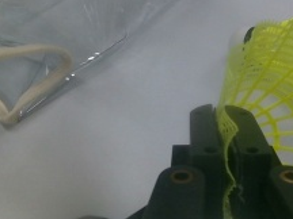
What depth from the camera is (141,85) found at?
227mm

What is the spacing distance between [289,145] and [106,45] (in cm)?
17.3

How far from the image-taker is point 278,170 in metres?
0.071

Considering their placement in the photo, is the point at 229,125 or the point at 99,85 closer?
the point at 229,125

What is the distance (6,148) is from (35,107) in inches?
1.43

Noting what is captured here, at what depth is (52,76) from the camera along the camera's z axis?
0.242 meters

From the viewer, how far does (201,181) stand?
0.230 ft

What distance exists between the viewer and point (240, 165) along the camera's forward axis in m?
0.077

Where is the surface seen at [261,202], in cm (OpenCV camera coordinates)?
(3.1, 2.5, 7.6)

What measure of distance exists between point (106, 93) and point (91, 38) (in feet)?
0.223

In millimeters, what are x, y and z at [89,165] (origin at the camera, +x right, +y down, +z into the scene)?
(-37, 37, 202)

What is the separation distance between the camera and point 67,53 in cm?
23.0

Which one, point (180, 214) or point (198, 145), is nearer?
point (180, 214)

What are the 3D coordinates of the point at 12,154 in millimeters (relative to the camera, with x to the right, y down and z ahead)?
(-93, 32, 225)

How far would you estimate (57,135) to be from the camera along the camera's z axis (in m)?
0.223

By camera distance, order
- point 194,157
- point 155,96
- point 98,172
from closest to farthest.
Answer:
point 194,157
point 98,172
point 155,96

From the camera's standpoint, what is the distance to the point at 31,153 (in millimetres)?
221

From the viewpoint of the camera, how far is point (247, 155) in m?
0.076

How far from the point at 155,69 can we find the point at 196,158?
0.159m

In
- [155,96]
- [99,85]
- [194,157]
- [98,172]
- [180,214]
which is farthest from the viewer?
[99,85]

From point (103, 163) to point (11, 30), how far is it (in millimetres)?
190

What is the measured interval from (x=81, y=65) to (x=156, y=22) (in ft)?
0.245
